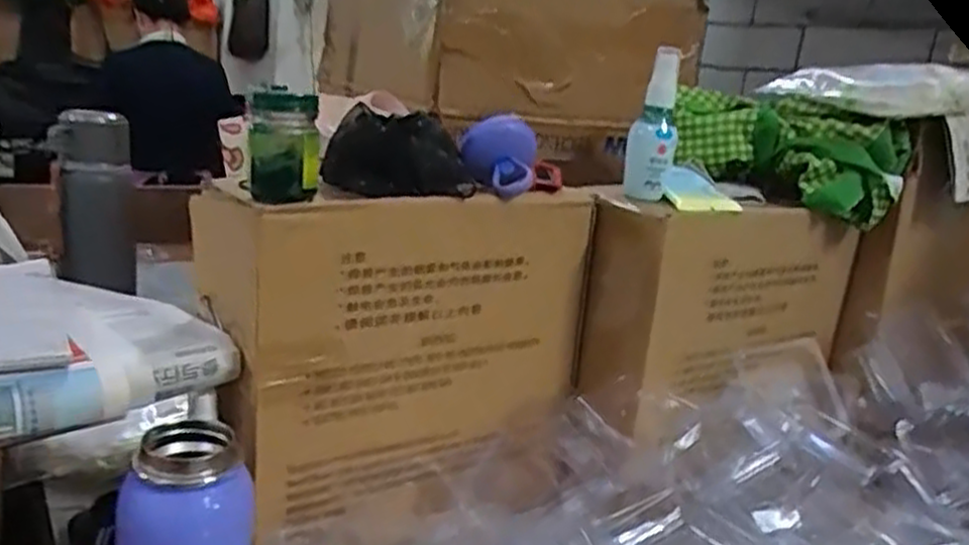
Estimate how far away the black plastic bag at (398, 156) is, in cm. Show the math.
Opposite edges: (321, 161), (477, 185)
True span: about 11.1 cm
Apparent span = sqrt((477 - 321)^2 + (185 - 161)^2) = 158 px
Focal length: about 800 px
Depth = focal length * true span / apparent span = 800 * 11.1 / 158 = 56.2 cm
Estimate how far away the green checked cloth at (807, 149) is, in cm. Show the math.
Opposite edges: (677, 127), (903, 181)
True span: about 21.3 cm
Apparent span = sqrt((903 - 677)^2 + (181 - 127)^2) = 232 px
Depth = focal length * true span / apparent span = 800 * 21.3 / 232 = 73.4 cm
